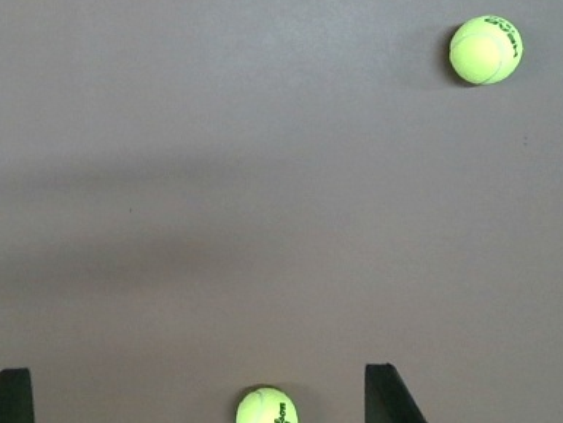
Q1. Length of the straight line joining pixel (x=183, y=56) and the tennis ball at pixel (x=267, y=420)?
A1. 393 millimetres.

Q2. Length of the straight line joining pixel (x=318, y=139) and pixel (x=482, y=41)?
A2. 184 millimetres.

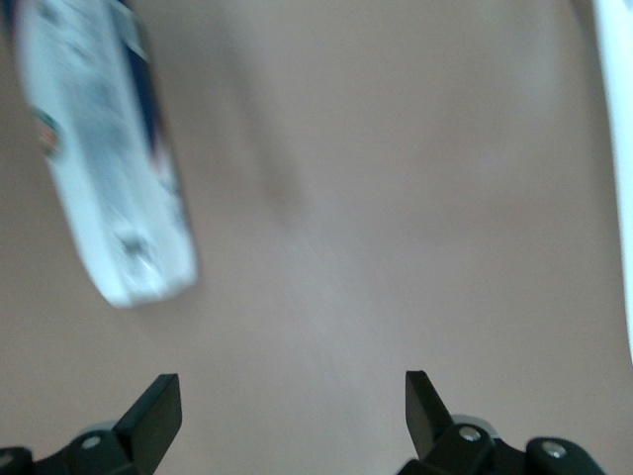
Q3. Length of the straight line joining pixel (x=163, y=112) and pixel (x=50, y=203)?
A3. 115 millimetres.

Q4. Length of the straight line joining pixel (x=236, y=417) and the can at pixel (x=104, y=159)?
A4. 256 millimetres.

